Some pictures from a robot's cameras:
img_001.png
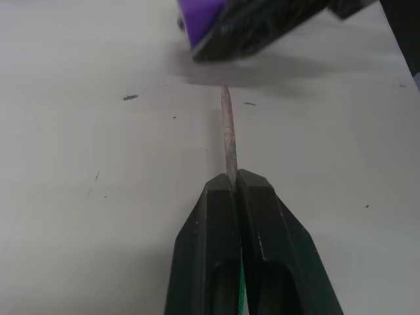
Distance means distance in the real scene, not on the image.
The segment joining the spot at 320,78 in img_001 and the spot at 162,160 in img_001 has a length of 4.0 inches.
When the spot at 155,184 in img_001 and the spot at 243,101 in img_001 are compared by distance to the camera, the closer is the spot at 155,184 in img_001.
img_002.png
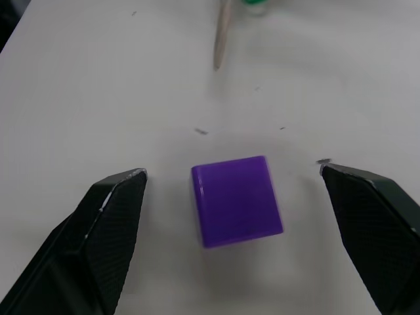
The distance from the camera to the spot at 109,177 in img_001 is 4.4 inches.
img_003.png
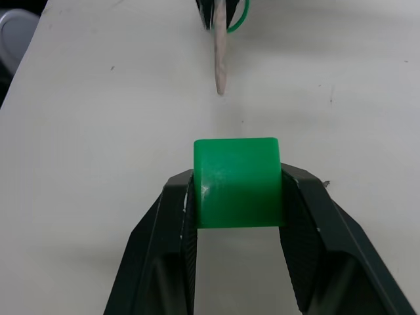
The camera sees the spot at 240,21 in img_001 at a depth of 4.5 inches.
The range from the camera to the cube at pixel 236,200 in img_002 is 3.6 inches.
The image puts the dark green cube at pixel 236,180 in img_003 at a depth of 3.2 inches.
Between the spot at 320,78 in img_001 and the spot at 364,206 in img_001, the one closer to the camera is the spot at 364,206 in img_001.
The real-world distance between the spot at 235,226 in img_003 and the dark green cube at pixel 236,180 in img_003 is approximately 0.6 inches.
